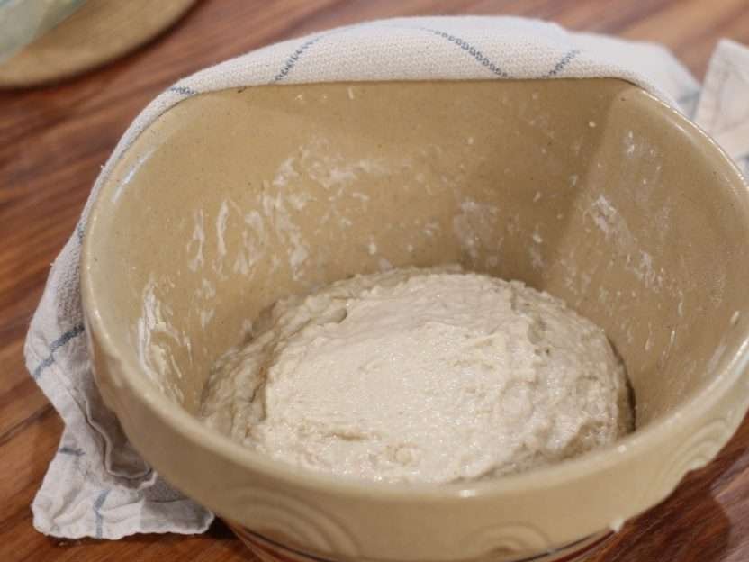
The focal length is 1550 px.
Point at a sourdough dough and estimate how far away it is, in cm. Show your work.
Position in the image: (419, 378)
Endpoints: (209, 382), (622, 378)
Apparent size = sqrt((622 - 209)**2 + (382 - 378)**2) = 413 px
Actual size ~ 16.3 cm
Depth = focal length * actual size / apparent size = 1550 * 16.3 / 413 = 61.2 cm
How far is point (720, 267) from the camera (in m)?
0.578
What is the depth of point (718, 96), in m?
0.769
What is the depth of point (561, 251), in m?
0.671
